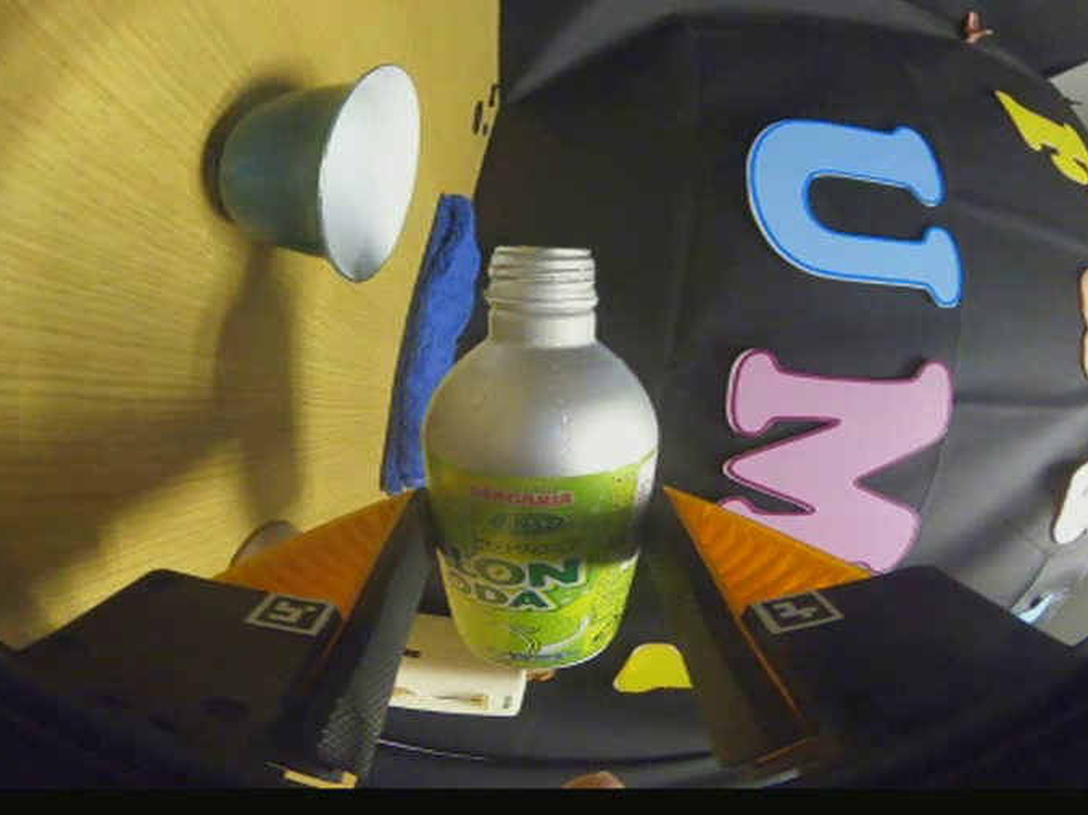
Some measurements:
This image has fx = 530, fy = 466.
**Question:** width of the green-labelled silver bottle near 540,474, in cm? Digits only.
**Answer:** 5.6

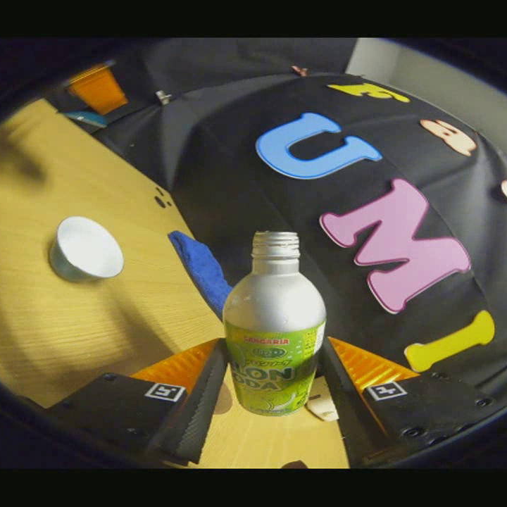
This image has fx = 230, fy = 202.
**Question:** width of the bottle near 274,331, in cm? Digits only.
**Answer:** 5.6

